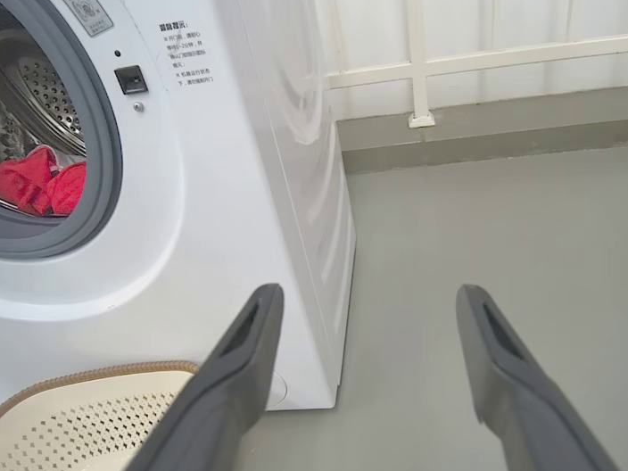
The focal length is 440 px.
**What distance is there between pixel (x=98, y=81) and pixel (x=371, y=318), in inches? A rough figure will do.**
~19in

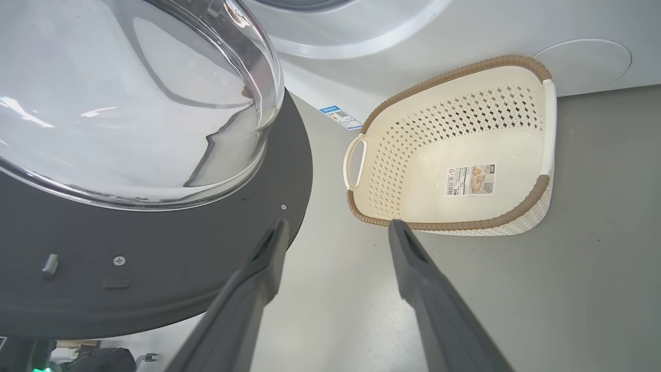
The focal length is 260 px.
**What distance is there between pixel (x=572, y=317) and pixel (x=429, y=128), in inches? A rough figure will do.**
~13in

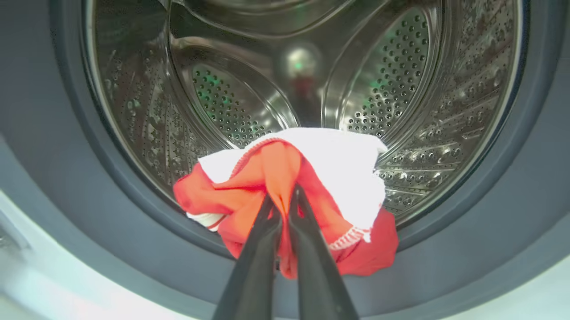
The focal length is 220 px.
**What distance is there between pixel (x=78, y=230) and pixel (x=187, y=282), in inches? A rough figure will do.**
~3in

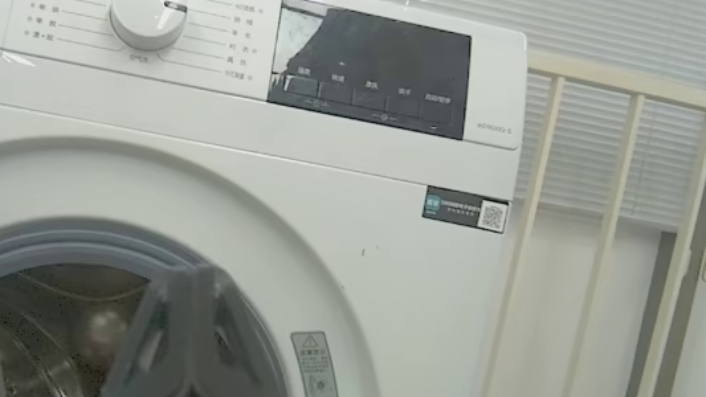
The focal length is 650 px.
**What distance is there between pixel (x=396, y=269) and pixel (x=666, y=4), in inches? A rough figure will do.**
~42in

